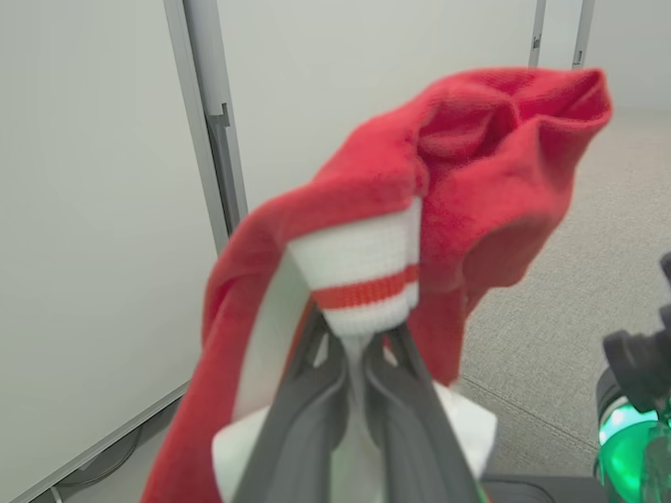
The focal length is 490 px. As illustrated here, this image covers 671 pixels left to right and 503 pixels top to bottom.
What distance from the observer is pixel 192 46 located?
67.8 centimetres

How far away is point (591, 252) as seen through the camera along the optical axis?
529mm

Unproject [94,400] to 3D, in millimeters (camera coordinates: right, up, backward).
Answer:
(-342, -213, -700)

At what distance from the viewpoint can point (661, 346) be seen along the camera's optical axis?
0.286 feet

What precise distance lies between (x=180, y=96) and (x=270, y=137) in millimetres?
170

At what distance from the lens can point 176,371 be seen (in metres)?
0.795

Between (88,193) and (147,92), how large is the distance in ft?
0.483

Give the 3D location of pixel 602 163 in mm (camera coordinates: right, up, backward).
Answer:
(438, 144, -764)

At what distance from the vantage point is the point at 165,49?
0.639 metres

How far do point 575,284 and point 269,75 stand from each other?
54.2 centimetres

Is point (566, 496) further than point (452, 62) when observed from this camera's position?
No

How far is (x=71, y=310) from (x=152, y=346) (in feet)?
0.470

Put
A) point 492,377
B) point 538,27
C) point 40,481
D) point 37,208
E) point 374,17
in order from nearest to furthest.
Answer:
point 492,377 → point 37,208 → point 40,481 → point 374,17 → point 538,27

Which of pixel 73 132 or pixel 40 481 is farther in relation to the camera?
pixel 40 481

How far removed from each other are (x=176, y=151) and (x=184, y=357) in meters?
0.331

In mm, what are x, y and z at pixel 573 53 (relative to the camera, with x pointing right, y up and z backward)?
(659, 550, -1307)

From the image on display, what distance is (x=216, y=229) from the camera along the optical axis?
77.9 cm

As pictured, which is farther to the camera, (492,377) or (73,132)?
(73,132)

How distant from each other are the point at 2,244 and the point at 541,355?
0.586 metres

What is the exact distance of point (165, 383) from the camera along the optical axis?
787mm

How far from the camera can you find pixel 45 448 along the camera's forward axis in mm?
663

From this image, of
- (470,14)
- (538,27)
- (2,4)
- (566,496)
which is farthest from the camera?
(538,27)

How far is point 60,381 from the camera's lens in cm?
65.6
